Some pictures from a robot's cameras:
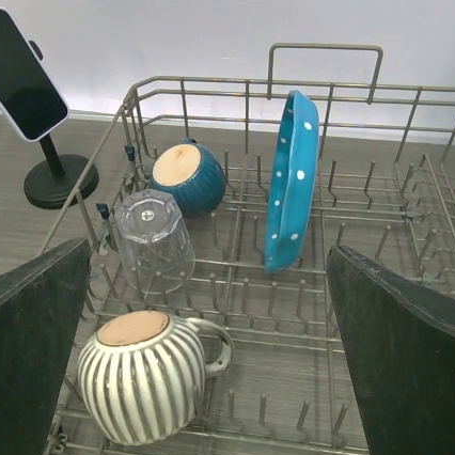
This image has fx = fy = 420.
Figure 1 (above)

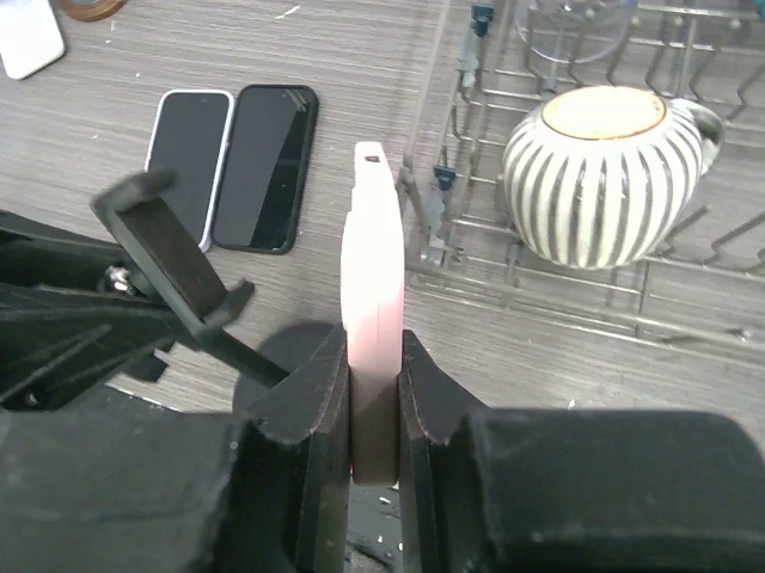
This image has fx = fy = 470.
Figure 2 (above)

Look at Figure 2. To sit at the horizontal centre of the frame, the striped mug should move left.
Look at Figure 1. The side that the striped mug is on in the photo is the left.
